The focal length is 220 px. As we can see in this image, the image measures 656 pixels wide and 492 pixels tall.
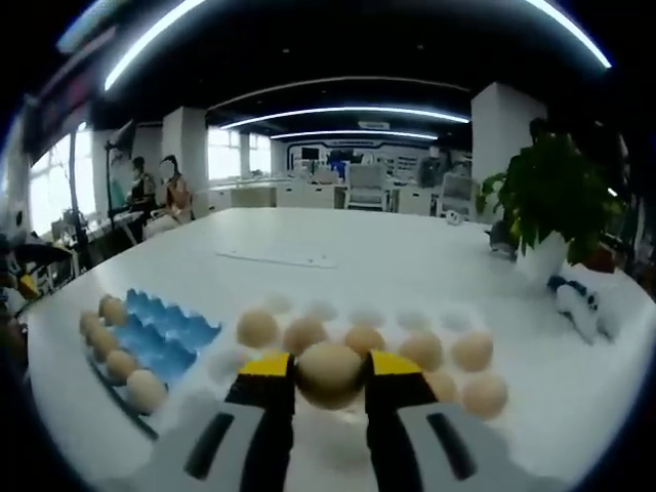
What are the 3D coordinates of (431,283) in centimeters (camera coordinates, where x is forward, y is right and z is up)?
(34.7, 17.6, -5.3)

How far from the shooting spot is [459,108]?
3271 millimetres

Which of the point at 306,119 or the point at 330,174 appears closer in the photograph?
the point at 330,174

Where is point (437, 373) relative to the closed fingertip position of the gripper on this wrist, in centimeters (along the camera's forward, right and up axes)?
(1.3, 7.6, -4.4)

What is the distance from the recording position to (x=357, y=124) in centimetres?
540.1

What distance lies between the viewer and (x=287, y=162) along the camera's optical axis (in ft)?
20.343

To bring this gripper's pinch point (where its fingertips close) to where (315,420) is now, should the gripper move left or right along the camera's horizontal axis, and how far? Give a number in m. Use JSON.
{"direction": "left", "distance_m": 0.022}

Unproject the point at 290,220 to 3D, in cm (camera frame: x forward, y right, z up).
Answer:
(76.9, -14.6, 11.7)

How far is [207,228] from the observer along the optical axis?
2.364 feet

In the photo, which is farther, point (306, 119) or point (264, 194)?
point (306, 119)

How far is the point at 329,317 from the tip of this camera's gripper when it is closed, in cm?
10.1

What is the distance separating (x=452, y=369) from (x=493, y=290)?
10.17 inches

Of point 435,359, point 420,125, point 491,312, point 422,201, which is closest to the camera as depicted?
point 435,359

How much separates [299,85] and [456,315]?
4186 mm

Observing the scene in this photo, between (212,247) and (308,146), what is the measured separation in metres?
6.473

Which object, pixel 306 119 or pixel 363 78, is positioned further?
pixel 306 119

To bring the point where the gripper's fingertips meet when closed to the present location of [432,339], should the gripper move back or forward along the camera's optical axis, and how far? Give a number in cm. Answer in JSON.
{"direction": "forward", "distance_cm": 3.2}

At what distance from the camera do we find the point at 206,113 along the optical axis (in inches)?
130.16

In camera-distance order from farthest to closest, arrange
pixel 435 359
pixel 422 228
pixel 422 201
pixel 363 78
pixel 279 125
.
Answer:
pixel 279 125 > pixel 363 78 > pixel 422 201 > pixel 422 228 > pixel 435 359

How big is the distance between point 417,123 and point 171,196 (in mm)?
6091

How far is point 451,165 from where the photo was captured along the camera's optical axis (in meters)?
5.113

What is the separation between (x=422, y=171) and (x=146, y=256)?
3279 mm

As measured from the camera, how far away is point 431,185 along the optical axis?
9.217ft

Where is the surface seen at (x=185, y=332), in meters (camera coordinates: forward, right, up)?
(0.195, -0.169, -0.092)

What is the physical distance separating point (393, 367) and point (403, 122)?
658.2cm

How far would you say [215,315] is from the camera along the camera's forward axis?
26.2 cm

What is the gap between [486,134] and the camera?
2169mm
